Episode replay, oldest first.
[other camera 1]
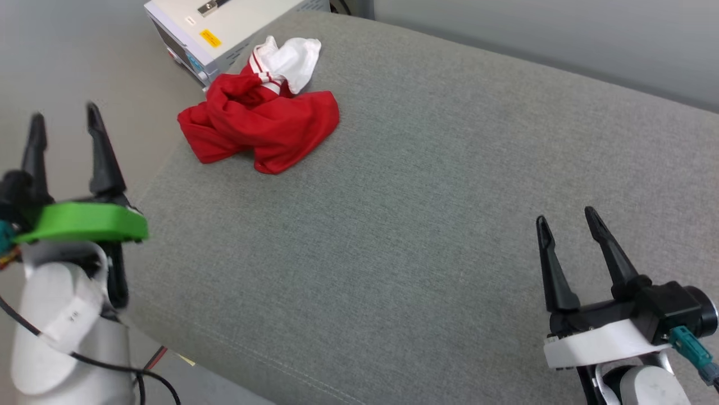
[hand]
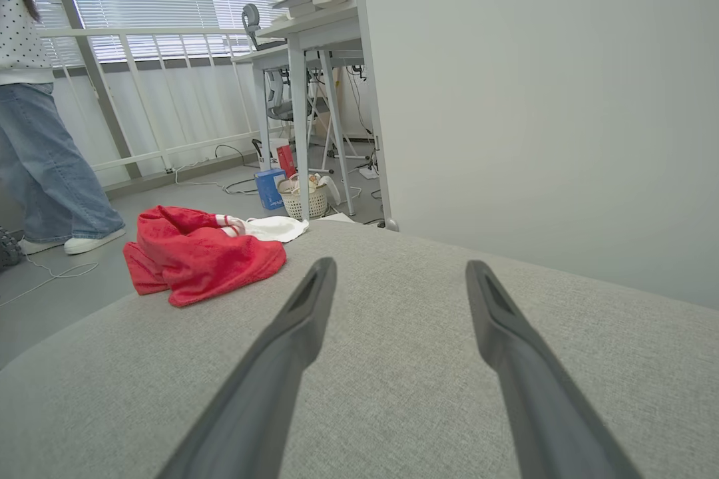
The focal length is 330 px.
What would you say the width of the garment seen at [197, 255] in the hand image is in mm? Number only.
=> 135
